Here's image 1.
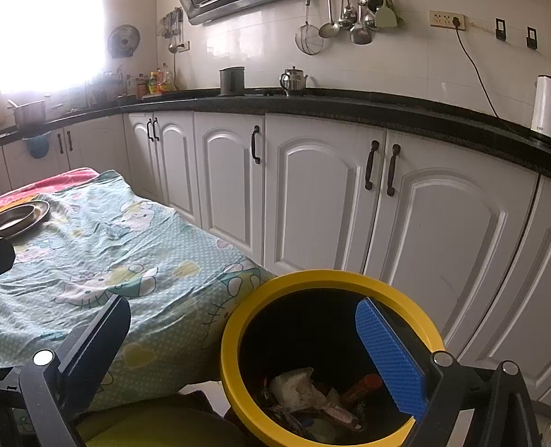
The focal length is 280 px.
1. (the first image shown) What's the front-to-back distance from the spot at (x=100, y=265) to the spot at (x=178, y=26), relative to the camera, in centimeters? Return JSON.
{"value_cm": 139.3}
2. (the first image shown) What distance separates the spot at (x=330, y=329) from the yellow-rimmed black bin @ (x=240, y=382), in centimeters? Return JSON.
{"value_cm": 20.7}
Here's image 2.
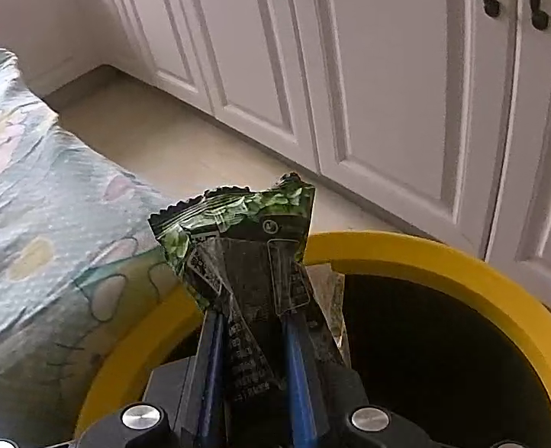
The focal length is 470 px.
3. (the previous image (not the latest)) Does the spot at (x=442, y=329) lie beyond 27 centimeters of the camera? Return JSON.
{"value": true}
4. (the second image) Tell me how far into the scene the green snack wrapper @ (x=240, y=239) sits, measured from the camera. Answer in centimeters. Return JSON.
{"value_cm": 13.0}
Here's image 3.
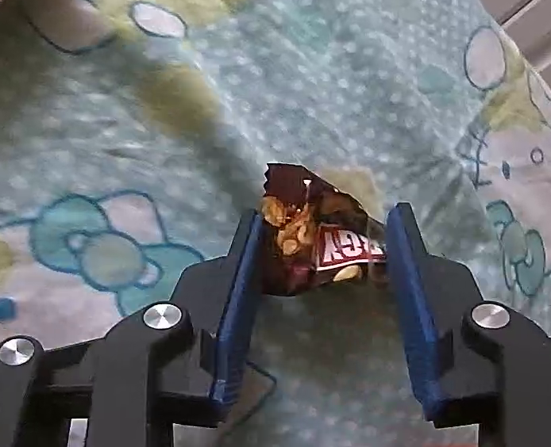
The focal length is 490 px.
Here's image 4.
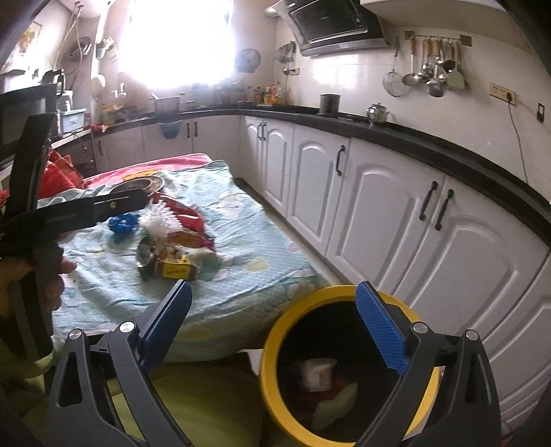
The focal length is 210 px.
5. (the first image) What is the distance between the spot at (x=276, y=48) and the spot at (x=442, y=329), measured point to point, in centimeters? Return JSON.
{"value_cm": 149.3}
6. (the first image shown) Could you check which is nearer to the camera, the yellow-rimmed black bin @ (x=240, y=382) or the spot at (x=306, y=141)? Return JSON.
{"value": "yellow-rimmed black bin @ (x=240, y=382)"}
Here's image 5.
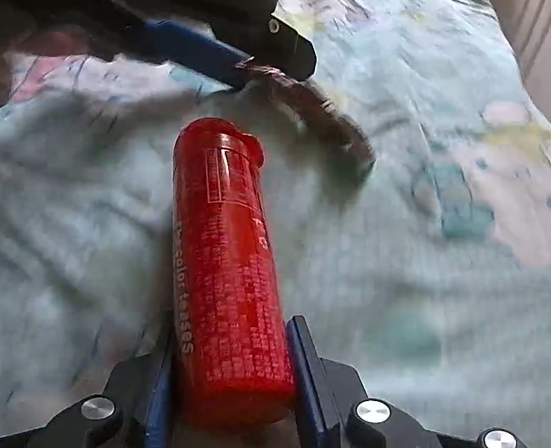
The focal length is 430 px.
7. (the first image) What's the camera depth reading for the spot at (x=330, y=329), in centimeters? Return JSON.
{"value_cm": 41.0}
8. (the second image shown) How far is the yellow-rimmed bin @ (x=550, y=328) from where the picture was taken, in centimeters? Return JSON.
{"value_cm": 22.4}
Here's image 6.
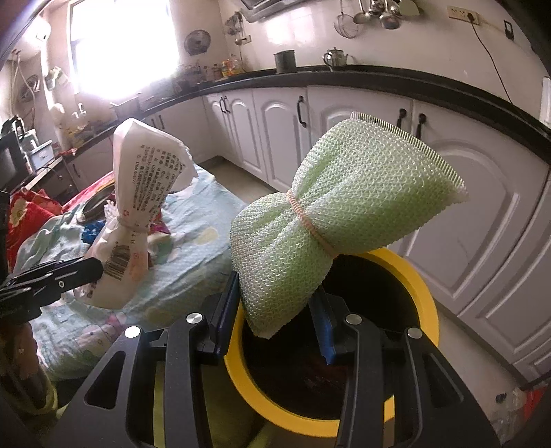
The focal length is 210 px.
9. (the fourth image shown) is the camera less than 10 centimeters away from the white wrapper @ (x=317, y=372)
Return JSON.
{"value": false}
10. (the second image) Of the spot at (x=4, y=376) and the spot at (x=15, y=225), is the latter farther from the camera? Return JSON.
{"value": true}
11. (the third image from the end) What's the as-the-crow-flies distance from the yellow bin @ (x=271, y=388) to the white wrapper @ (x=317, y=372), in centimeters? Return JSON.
{"value_cm": 14.9}
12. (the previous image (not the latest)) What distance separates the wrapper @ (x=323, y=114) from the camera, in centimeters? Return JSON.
{"value_cm": 17.8}
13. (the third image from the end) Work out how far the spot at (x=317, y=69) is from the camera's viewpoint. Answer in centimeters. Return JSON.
{"value_cm": 142.9}
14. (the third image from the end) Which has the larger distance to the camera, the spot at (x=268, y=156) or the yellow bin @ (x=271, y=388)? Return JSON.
{"value": "spot at (x=268, y=156)"}
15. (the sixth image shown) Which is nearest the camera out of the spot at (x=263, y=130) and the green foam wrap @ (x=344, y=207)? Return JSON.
{"value": "green foam wrap @ (x=344, y=207)"}
